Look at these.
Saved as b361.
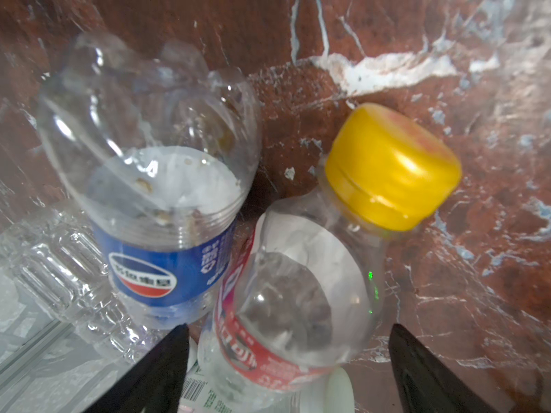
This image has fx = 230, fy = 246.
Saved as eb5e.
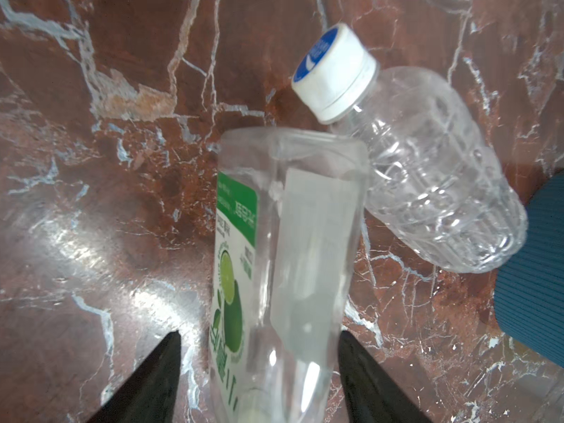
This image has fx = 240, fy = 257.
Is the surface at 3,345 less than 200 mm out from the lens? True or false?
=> True
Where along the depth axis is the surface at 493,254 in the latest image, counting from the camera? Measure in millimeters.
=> 149 mm
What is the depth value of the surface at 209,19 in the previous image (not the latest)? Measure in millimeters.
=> 89 mm
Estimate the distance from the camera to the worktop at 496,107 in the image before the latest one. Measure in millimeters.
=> 66 mm
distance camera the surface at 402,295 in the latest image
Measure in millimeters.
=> 216 mm
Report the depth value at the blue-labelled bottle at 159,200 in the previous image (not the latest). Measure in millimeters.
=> 67 mm
